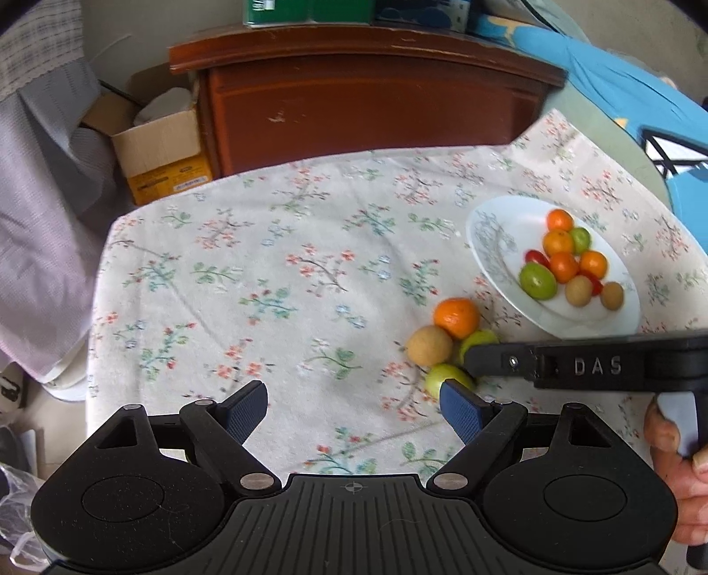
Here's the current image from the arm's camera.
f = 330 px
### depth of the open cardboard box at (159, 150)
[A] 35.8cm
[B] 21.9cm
A

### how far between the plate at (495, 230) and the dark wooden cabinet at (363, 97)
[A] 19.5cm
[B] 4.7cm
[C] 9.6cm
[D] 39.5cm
A

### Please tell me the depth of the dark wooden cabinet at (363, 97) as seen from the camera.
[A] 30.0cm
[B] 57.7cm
A

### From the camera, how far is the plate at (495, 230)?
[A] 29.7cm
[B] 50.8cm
A

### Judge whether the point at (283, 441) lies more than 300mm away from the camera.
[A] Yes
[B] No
B

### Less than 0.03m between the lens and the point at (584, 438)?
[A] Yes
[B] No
B

